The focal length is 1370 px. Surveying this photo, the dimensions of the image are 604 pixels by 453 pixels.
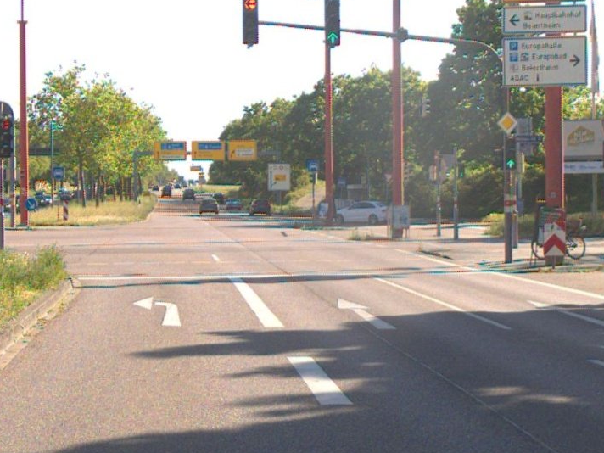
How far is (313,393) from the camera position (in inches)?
434

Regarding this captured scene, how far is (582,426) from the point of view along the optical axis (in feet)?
31.7

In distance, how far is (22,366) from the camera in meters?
12.5

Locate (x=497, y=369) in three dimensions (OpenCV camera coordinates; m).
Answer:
(1.79, 1.25, 12.79)

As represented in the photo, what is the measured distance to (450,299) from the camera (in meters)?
21.6

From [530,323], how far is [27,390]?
8.59m

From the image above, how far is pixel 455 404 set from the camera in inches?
420

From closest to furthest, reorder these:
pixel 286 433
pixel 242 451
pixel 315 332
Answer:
pixel 242 451 → pixel 286 433 → pixel 315 332

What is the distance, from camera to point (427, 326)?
1722 cm

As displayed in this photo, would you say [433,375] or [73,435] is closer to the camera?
[73,435]

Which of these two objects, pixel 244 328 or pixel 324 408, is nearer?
pixel 324 408

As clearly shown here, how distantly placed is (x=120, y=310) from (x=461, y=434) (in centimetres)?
1001

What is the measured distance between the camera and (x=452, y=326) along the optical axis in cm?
1736

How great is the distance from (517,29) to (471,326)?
17.7 meters

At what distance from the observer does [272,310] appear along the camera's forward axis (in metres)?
19.2

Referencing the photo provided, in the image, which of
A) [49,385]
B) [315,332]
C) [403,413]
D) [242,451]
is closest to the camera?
[242,451]

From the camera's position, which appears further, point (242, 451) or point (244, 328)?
point (244, 328)

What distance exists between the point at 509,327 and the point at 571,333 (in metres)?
0.94

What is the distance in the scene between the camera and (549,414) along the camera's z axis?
10.2 meters

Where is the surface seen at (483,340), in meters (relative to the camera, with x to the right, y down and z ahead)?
(2.03, 1.22, 15.57)

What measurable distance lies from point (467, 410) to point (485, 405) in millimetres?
203

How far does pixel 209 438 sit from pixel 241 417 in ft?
2.95

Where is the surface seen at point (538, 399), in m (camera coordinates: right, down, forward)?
(1.83, 1.28, 10.87)
